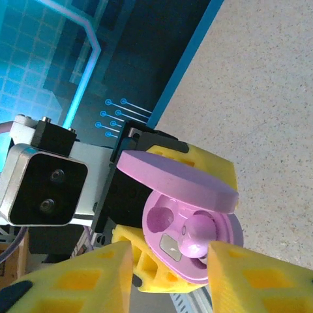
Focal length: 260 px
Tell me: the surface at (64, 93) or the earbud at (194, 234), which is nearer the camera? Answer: the earbud at (194, 234)
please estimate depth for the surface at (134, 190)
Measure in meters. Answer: 0.183 meters
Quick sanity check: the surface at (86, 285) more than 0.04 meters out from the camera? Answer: yep
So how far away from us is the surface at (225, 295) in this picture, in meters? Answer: 0.064 meters
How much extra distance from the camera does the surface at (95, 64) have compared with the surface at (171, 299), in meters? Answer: 0.154 meters
